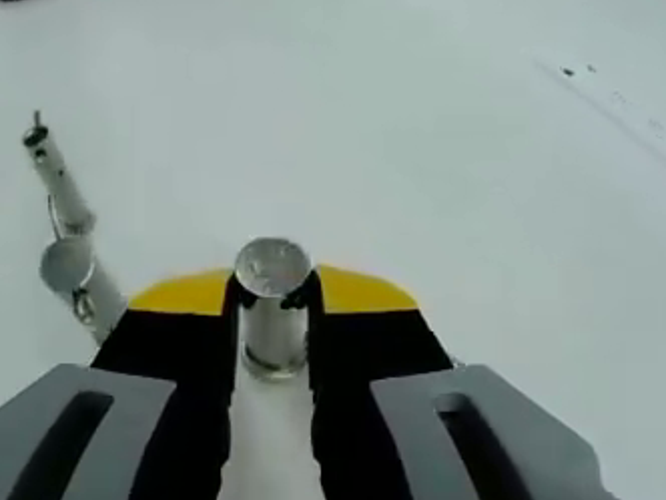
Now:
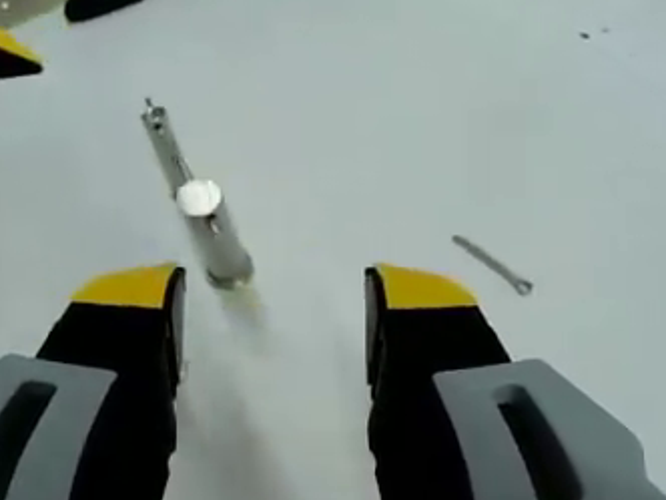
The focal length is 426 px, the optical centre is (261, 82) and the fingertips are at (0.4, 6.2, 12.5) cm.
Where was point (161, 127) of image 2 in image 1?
[42, 152]
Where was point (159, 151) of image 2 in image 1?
[42, 173]
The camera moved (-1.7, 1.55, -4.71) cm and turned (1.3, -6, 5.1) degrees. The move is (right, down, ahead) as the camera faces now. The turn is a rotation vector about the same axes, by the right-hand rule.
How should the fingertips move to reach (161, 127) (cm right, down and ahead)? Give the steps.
Match in image 1: (42, 152)
Lens distortion: too large to triangulate
Depth by eye ≈ 22.0 cm
Right of the camera ≈ -5.3 cm
Down from the camera ≈ 2.4 cm
Offset = (right, down, depth) − fingertips = (-5.3, 2.4, 22.0) − (0.4, 6.2, 12.5) = (-5.7, -3.8, 9.5) cm
Between the fingers? no
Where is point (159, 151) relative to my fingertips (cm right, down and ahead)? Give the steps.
Match in image 1: (42, 173)
Lens distortion: too large to triangulate
Depth by eye ≈ 22.8 cm
Right of the camera ≈ -5.6 cm
Down from the camera ≈ 3.8 cm
Offset = (right, down, depth) − fingertips = (-5.6, 3.8, 22.8) − (0.4, 6.2, 12.5) = (-6.0, -2.4, 10.3) cm
Between the fingers? no
